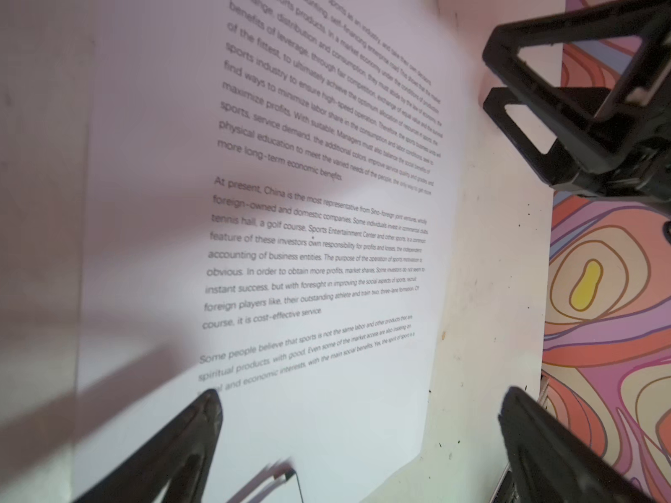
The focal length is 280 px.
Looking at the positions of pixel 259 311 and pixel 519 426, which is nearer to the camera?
pixel 519 426

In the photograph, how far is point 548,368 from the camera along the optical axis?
1.759ft

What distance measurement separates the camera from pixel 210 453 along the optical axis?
3.68 inches

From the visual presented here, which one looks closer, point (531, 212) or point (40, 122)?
point (40, 122)

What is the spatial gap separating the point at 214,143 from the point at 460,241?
197mm

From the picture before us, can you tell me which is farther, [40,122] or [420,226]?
[420,226]

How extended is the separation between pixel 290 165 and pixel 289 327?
70 mm

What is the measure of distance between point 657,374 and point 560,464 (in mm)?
577

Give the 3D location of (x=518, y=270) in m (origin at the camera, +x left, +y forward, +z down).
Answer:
(-0.228, 0.333, 0.022)

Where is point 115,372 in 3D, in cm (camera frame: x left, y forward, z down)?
(7.1, 9.8, 3.7)

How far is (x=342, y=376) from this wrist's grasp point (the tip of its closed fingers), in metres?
0.071

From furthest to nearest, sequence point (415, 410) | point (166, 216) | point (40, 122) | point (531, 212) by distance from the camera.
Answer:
point (531, 212)
point (415, 410)
point (166, 216)
point (40, 122)

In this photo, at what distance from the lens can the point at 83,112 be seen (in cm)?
8.5

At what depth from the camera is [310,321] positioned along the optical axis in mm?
144

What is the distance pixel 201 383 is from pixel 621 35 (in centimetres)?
22.8

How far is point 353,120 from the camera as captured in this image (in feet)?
0.473

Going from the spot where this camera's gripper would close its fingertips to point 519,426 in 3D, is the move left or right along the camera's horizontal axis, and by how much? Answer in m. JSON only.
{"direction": "right", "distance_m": 0.048}

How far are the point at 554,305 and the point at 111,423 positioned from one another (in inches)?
24.55

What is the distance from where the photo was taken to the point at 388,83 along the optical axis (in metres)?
0.156

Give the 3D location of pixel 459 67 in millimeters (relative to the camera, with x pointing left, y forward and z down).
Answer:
(-91, 196, -125)

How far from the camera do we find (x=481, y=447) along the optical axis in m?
0.328

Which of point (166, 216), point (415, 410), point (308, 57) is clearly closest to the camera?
point (166, 216)

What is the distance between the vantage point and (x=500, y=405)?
0.354 metres

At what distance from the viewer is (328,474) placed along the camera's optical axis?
166 millimetres

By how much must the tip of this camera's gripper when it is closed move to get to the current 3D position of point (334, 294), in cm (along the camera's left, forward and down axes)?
(0.8, 5.7, -2.8)

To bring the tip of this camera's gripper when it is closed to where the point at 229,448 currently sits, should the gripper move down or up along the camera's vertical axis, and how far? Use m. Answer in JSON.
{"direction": "down", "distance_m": 0.029}

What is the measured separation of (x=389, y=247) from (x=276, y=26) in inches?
4.60
